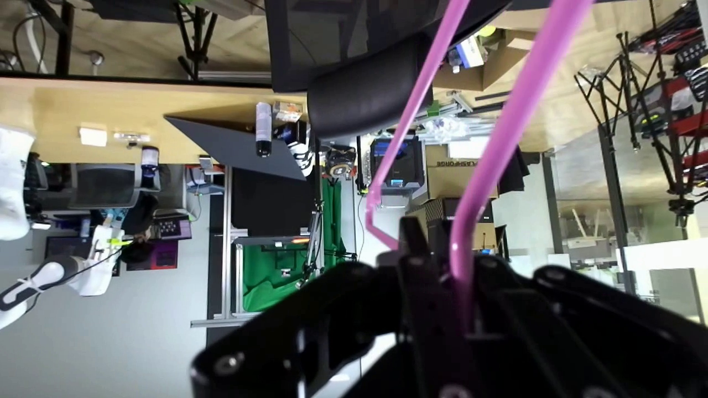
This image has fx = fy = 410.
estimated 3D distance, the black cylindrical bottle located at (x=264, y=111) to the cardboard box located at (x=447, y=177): 2698 millimetres.
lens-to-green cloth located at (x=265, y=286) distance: 3556 millimetres.
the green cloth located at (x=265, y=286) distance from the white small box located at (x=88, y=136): 2221 millimetres.
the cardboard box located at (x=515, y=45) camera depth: 1852 millimetres.
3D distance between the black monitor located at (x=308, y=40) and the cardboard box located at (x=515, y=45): 1348 millimetres.
